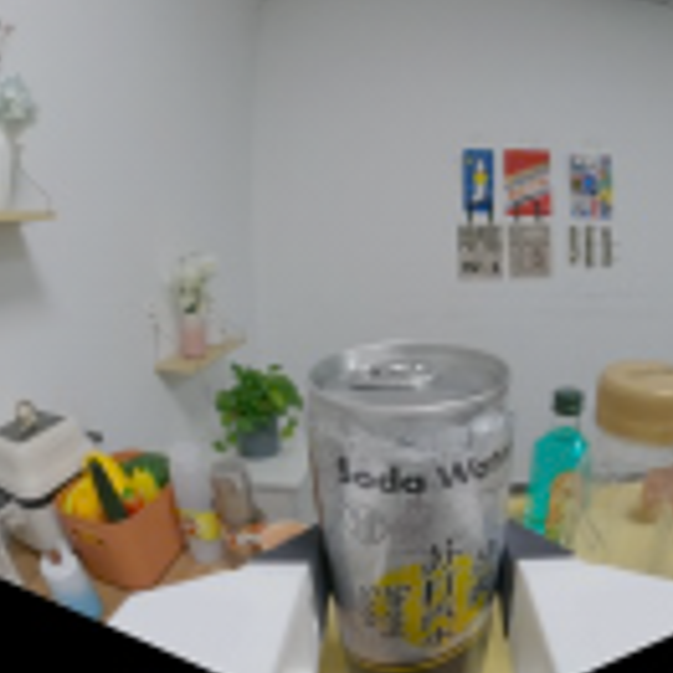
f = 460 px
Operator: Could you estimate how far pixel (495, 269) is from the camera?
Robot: 1.82m
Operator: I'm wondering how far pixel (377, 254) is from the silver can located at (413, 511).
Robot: 1.88m
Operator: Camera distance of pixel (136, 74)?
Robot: 1.04m
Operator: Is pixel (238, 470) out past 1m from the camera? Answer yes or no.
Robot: no
